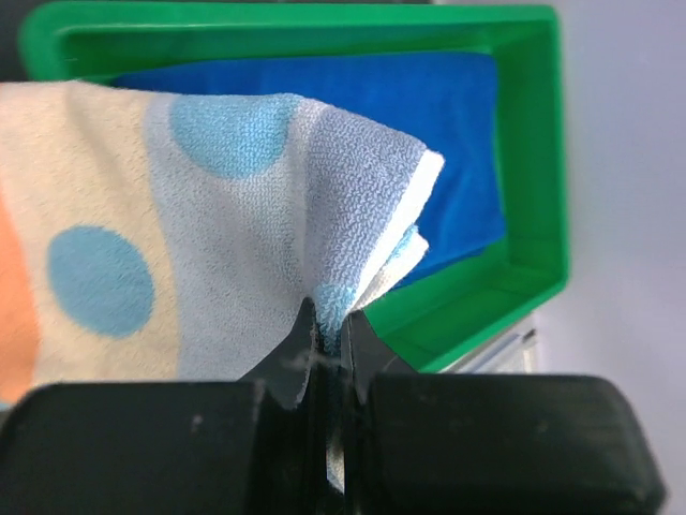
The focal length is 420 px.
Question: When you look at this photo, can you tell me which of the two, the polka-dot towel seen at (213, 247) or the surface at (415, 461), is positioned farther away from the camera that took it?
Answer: The polka-dot towel seen at (213, 247).

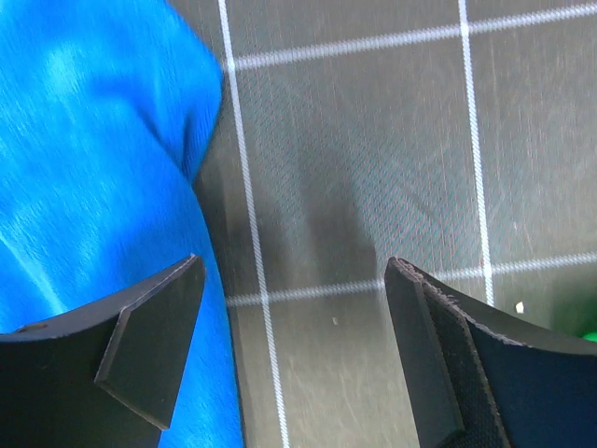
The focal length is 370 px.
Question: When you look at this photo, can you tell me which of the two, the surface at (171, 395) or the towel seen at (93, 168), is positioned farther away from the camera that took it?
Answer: The towel seen at (93, 168).

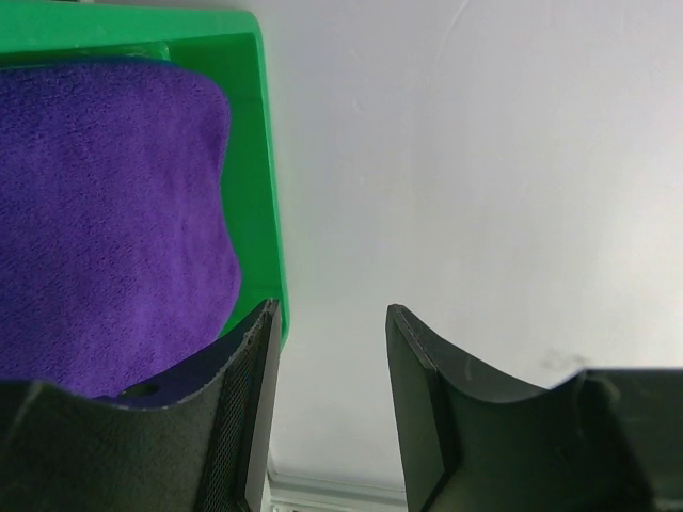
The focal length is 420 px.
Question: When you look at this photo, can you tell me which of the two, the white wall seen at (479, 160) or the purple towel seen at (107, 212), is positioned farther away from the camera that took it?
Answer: The white wall.

